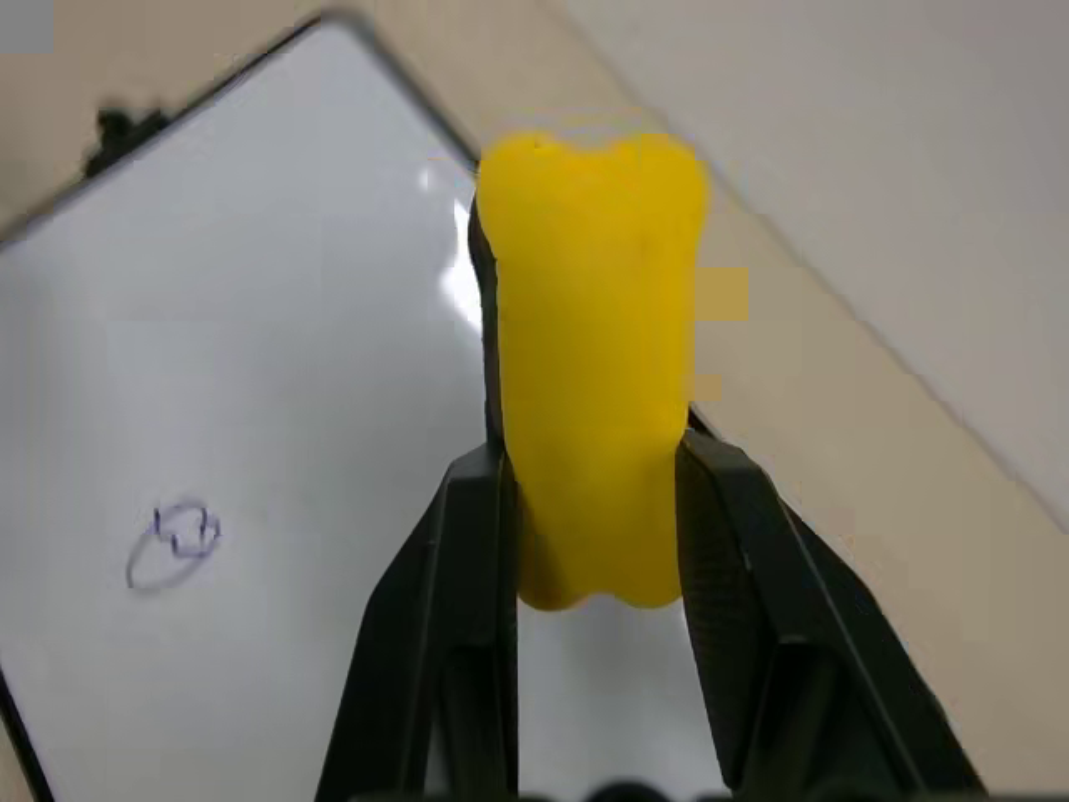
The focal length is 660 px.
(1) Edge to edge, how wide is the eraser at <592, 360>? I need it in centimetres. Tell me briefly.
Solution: The eraser at <592, 360>: about 2.9 centimetres.
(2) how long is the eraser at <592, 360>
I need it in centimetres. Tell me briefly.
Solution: Roughly 6.4 centimetres.
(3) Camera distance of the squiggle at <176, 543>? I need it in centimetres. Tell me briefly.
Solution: 18.5 centimetres.
